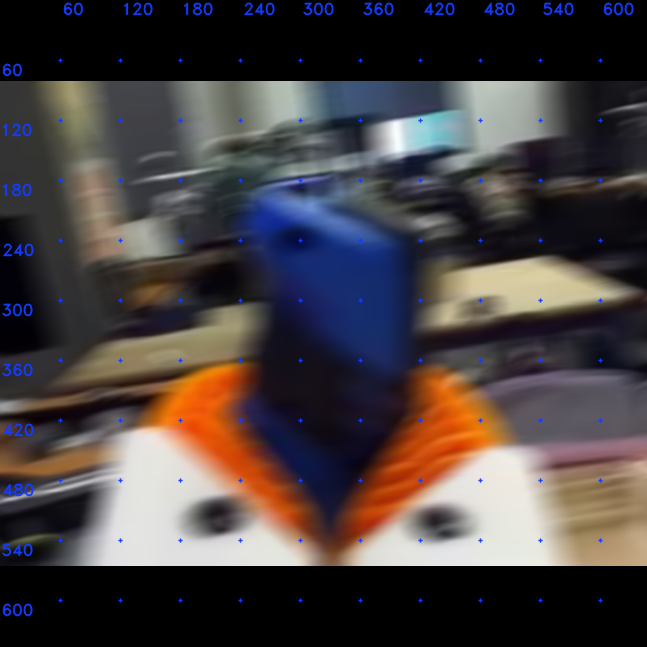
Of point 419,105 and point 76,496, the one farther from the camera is point 419,105.
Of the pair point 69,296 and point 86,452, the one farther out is point 69,296.
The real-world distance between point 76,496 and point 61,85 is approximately 9.5ft.
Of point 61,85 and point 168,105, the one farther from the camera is point 168,105.
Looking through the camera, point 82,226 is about 9.4ft away.
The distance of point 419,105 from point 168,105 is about 7.3ft.
